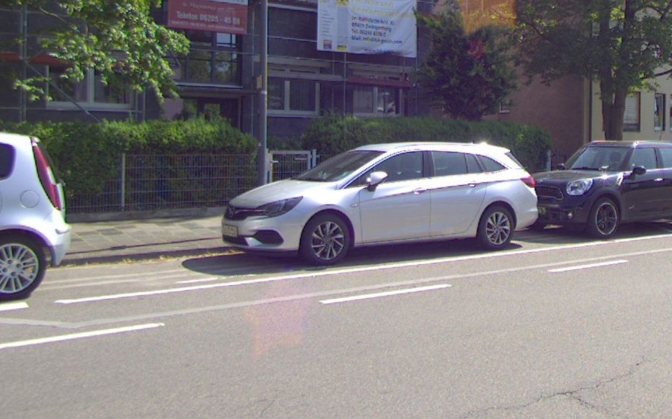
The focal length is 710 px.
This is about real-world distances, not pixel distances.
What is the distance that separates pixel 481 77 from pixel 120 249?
36.3ft

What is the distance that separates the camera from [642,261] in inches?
328

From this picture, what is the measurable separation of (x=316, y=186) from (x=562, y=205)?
4517 millimetres

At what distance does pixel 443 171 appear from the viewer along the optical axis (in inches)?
376

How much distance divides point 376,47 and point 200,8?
5.79 meters

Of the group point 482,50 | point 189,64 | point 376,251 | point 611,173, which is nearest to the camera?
point 376,251

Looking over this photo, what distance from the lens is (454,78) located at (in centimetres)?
1745

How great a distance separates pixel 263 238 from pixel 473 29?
10.8 meters

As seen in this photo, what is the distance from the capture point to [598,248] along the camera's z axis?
951cm

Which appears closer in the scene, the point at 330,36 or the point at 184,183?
the point at 184,183

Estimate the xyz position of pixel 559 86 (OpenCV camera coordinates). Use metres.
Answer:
(8.89, -4.69, 27.18)

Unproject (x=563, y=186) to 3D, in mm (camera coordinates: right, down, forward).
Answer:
(3647, -339, 11093)

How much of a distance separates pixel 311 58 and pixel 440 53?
4.06m

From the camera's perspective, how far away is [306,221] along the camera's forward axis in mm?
8672

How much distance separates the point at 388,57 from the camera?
21.6 metres

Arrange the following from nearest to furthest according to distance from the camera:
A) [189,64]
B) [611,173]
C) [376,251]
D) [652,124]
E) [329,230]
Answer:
[329,230]
[376,251]
[611,173]
[189,64]
[652,124]

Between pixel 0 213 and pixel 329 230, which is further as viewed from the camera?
pixel 329 230

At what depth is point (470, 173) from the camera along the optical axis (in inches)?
395

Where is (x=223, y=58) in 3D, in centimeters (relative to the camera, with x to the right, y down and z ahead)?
(-312, -411, 2017)

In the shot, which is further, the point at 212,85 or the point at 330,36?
the point at 330,36

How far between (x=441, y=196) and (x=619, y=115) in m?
21.1

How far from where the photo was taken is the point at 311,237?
344 inches

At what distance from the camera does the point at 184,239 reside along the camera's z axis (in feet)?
33.0
